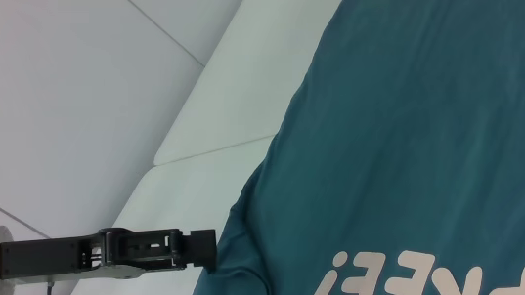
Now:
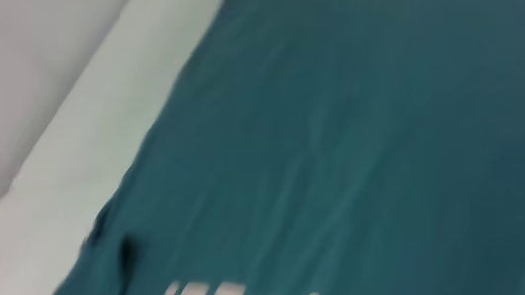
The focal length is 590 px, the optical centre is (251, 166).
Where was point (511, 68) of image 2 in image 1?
out of view
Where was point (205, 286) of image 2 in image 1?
[383, 255]
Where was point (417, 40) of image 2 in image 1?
out of view
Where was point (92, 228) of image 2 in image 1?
[241, 195]
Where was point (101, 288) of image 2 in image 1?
[258, 256]
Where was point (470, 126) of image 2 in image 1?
out of view
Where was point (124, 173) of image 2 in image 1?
[271, 139]
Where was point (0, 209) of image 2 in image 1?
[142, 182]
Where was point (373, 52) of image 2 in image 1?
out of view
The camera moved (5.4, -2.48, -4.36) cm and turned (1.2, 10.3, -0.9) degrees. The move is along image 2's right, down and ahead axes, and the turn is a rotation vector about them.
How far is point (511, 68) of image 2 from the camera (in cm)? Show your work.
In image 1: out of view, so can't triangulate
Estimated depth ≈ 41.6 cm
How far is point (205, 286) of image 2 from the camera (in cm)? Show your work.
In image 1: (383, 255)
Lens distortion: small
Corrected for the turn = (383, 255) rotated by (-1.2, -10.3, 0.9) degrees = (274, 267)
Parallax in x = 274 - 205 = 69 px
Pixels from centre = 274 - 251 = 23 px
Depth = (focal length · move right - pixels from centre · move ahead) / parallax = (590 · 5.4 - 23 · (-4.36)) / 69 = (3186 - (-100.28)) / 69 = 3286.28 / 69 = 47.6 cm
